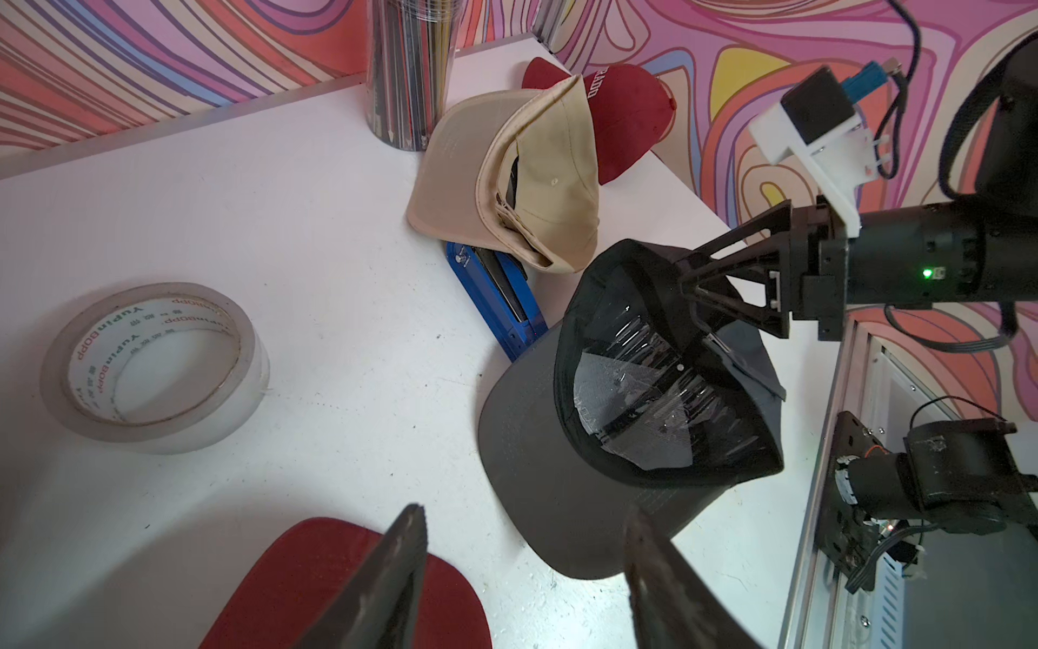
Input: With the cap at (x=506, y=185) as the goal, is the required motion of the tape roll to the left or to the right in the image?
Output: right
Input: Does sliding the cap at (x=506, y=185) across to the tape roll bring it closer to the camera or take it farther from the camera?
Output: closer
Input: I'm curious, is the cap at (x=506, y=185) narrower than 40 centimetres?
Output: Yes
